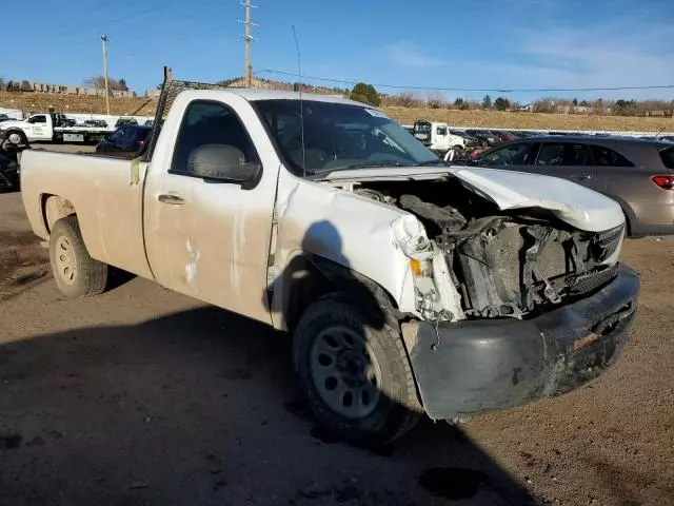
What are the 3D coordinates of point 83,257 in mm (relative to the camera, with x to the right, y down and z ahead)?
(-2423, 45, 5586)

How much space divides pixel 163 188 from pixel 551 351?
9.32 ft

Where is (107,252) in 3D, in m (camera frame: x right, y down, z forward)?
(-1.96, 0.00, 5.01)

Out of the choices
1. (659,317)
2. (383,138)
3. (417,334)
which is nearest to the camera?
(417,334)

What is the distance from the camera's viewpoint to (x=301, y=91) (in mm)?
4637

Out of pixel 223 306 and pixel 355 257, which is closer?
pixel 355 257

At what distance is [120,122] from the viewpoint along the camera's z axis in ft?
118

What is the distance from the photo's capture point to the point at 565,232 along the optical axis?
3652mm

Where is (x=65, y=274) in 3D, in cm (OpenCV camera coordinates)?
(-273, 22, 588)

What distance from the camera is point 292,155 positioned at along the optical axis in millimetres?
3732

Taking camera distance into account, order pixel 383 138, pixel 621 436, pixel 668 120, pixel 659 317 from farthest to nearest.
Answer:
pixel 668 120, pixel 659 317, pixel 383 138, pixel 621 436

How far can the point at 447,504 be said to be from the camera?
2.84 m

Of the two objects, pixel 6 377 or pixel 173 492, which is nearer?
pixel 173 492

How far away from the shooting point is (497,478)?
308cm

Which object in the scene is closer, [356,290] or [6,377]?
[356,290]

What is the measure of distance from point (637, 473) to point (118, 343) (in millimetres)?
3773

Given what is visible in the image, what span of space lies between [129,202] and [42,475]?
7.33 feet

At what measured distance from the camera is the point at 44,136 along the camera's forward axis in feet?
107

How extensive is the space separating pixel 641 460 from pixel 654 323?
2690 millimetres

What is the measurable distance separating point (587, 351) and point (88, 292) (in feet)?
15.3

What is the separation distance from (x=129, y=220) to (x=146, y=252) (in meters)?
0.33

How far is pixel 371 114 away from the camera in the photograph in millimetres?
4789

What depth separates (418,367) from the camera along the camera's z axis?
289cm
